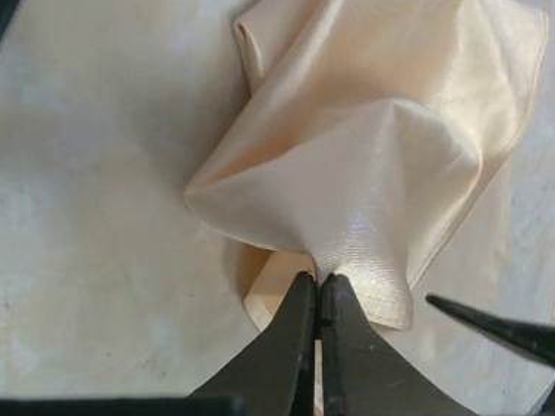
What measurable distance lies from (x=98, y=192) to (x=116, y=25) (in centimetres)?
4.9

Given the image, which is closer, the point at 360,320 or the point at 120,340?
the point at 360,320

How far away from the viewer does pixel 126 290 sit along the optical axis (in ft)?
0.69

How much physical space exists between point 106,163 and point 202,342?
8.7cm

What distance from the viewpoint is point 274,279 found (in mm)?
256

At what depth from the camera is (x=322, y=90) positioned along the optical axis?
23.6 cm

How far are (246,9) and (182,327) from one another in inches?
4.56

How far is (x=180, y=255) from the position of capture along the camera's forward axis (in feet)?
0.74

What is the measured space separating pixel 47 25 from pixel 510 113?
0.26m

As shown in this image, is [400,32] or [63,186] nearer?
[63,186]

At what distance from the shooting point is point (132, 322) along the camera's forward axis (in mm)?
215

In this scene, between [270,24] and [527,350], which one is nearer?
[270,24]

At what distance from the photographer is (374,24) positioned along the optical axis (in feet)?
0.82

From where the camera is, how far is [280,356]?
0.309ft

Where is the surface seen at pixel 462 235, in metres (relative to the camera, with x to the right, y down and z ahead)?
(0.127, 0.019, 0.425)

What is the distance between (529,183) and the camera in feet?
1.71

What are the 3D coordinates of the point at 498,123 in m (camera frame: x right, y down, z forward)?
(0.123, -0.047, 0.344)
